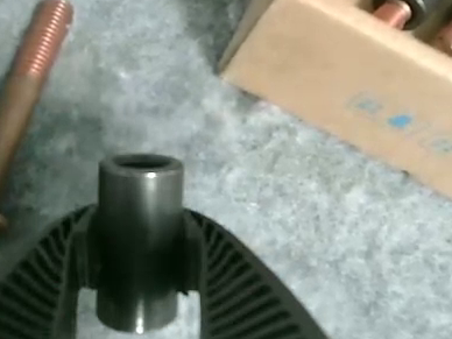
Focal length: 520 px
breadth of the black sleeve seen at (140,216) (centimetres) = 2.0
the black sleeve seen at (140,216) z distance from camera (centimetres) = 10.9
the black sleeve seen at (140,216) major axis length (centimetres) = 3.8
